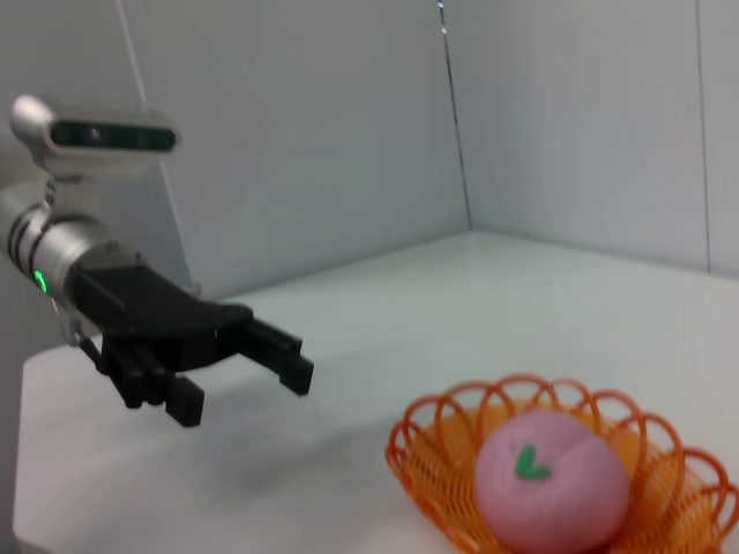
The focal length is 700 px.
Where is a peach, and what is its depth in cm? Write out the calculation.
Pixel: (550, 481)
Opposite edges: (476, 482), (628, 482)
Apparent size = 628 - 476 = 152 px
Actual size ≈ 6.5 cm
Depth = focal length * actual size / apparent size = 700 * 6.5 / 152 = 29.9 cm
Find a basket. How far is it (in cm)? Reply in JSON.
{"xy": [684, 513], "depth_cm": 29.5}
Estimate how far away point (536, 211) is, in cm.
86.8
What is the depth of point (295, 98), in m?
0.875
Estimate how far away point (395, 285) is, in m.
0.797
